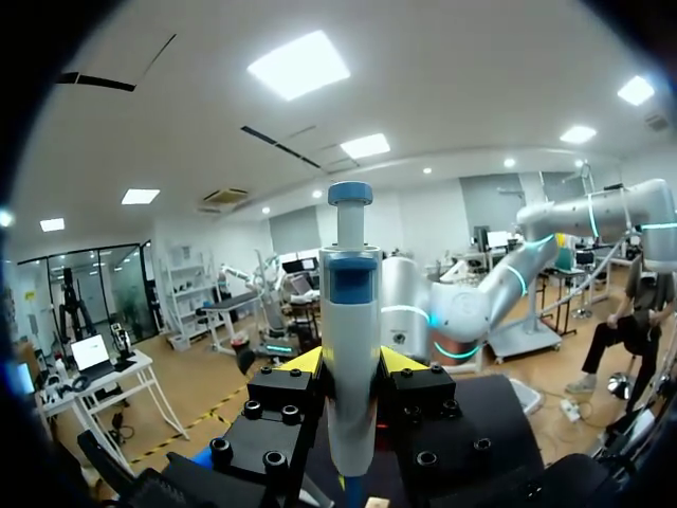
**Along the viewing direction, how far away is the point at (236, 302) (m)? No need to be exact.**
I'd say 3.1 m.

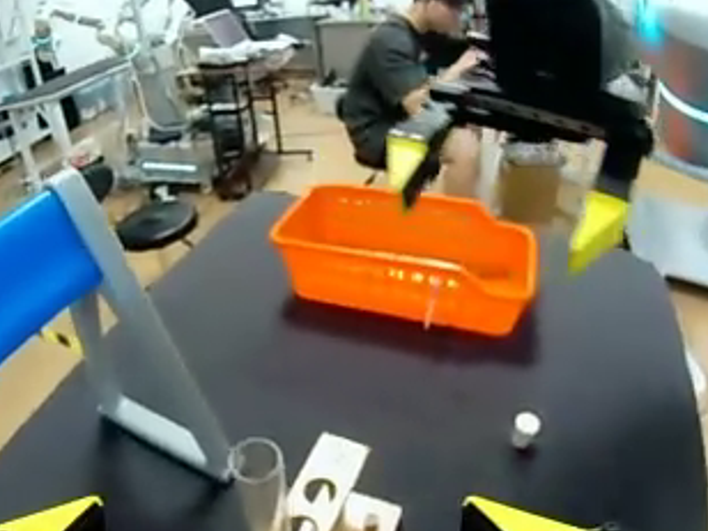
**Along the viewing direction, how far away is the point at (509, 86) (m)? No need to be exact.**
I'd say 0.3 m.

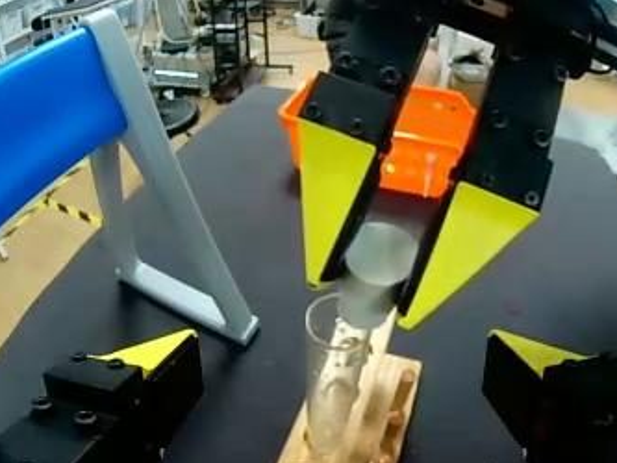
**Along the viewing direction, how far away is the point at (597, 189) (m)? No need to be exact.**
I'd say 0.5 m.

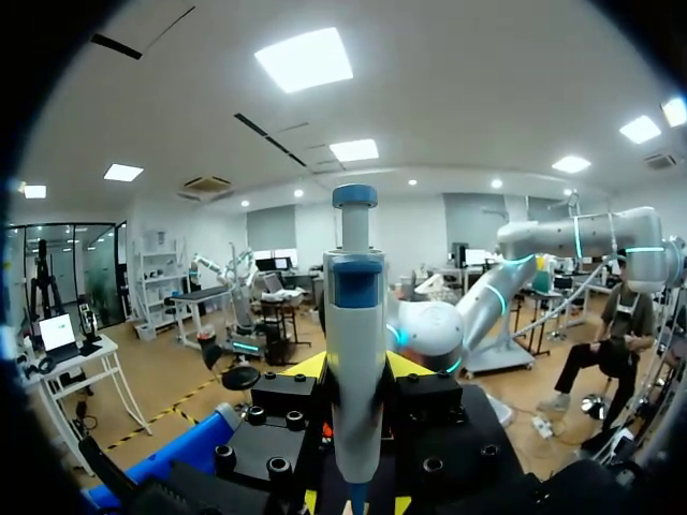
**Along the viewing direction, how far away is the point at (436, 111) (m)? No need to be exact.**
I'd say 1.8 m.

